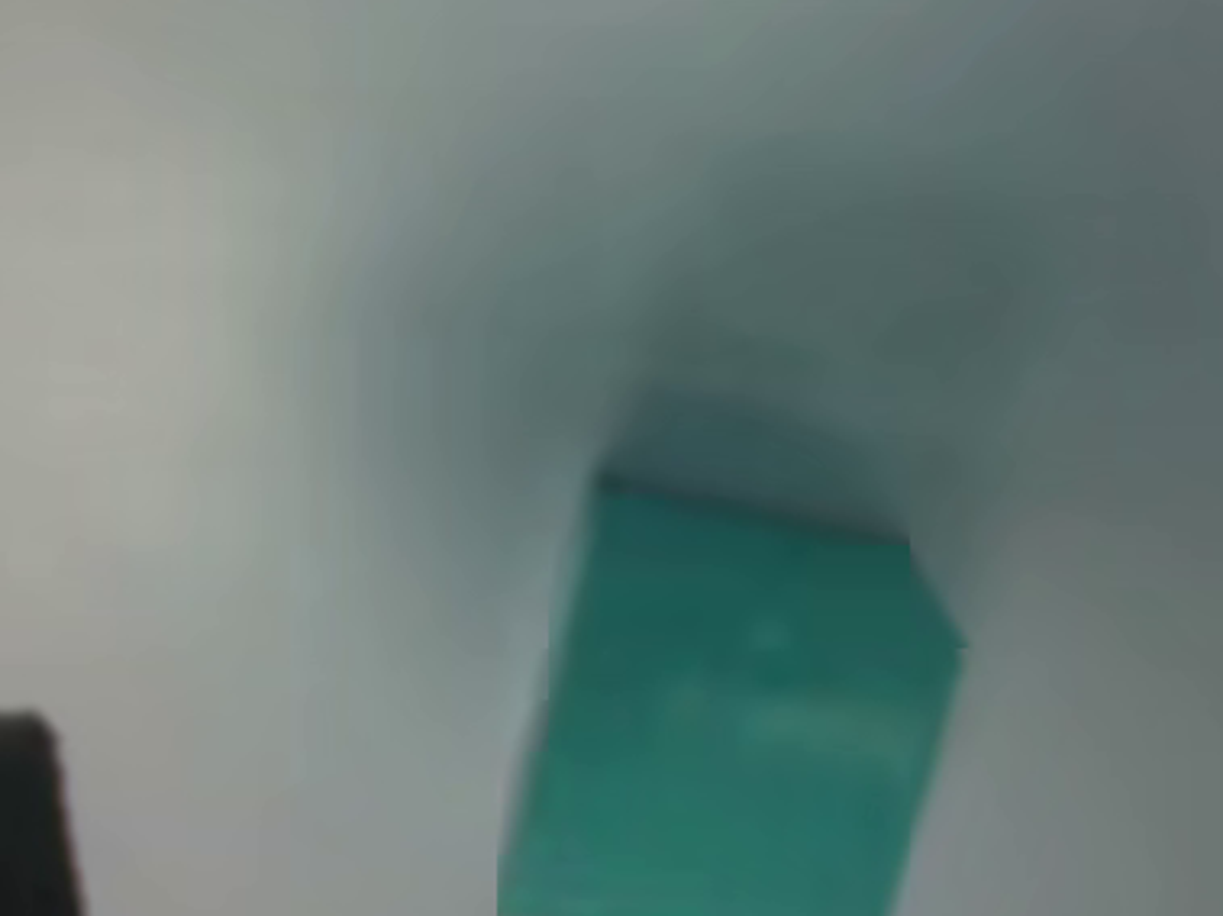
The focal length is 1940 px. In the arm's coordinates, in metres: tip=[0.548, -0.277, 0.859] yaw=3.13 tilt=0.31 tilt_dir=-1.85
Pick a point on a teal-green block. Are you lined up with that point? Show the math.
Teal-green block: at (737, 753)
Where the gripper would land: (650, 457)
Gap right in the image ≈ 0.006 m
Gap up in the image ≈ -0.025 m
Image right, in the arm's axes = (cos(yaw), sin(yaw)) = (cos(3.13), sin(3.13)) = (-1.000, 0.012)
Image up, in the arm's axes = (-sin(yaw), cos(yaw)) = (-0.012, -1.000)
Move = gap right × image right + gap up × image up = 0.006 × (-1.000, 0.012) + (-0.025) × (-0.012, -1.000) = (-0.006, 0.025) m
New position = tip + move = (0.548, -0.277) + (-0.006, 0.025) = (0.542, -0.252) m
Distance to move = √((-0.006)² + 0.025²) = 0.026 m
Lined up (within 0.02 m)? 0.026 ≥ 0.02, so no
